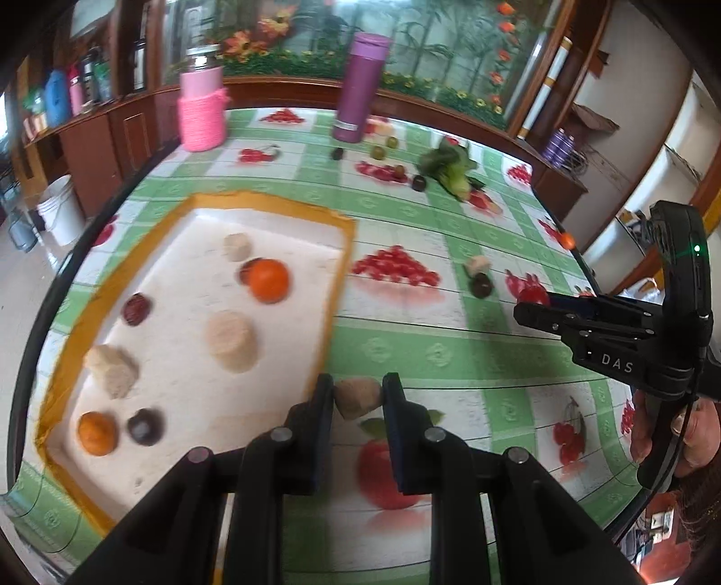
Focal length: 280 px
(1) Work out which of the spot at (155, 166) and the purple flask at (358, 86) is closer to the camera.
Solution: The spot at (155, 166)
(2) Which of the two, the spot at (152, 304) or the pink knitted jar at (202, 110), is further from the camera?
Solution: The pink knitted jar at (202, 110)
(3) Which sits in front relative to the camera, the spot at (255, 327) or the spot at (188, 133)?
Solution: The spot at (255, 327)
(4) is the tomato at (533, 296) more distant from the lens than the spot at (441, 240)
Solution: No
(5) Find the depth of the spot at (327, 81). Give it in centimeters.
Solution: About 86.7 cm
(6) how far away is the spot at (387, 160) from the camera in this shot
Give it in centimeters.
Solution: About 42.9 cm
